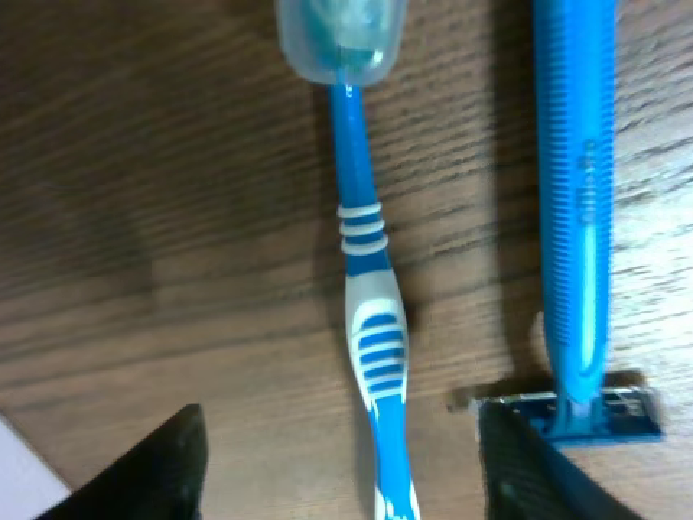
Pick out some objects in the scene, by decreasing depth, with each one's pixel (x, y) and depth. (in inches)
1. blue razor: [345, 46]; 3.2 in
2. blue razor: [573, 39]; 2.8 in

